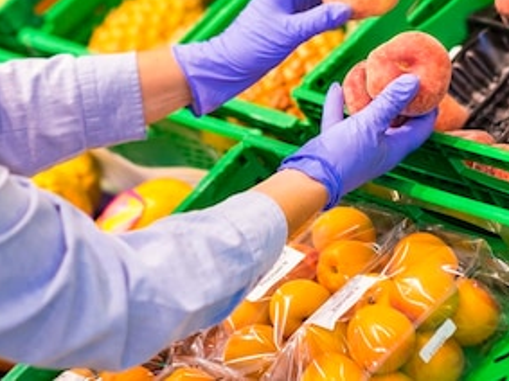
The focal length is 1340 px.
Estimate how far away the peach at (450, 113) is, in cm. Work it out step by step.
Endpoints: (448, 93), (448, 131)
Real size ≈ 7.3 cm
Size in the image = 131 - 93 = 38 px
Depth = focal length * real size / size in the image = 1340 * 7.3 / 38 = 257.4 cm
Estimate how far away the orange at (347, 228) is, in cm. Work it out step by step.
Endpoints: (311, 236), (373, 225)
Real size ≈ 12.0 cm
Size in the image = sqrt((373 - 311)^2 + (236 - 225)^2) = 63 px
Depth = focal length * real size / size in the image = 1340 * 12.0 / 63 = 255.2 cm
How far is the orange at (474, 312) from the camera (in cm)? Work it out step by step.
Endpoints: (473, 278), (473, 346)
Real size ≈ 11.5 cm
Size in the image = 346 - 278 = 68 px
Depth = focal length * real size / size in the image = 1340 * 11.5 / 68 = 226.6 cm
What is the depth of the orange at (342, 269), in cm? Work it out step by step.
Endpoints: (318, 282), (372, 244)
Real size ≈ 12.0 cm
Size in the image = sqrt((372 - 318)^2 + (282 - 244)^2) = 66 px
Depth = focal length * real size / size in the image = 1340 * 12.0 / 66 = 243.6 cm
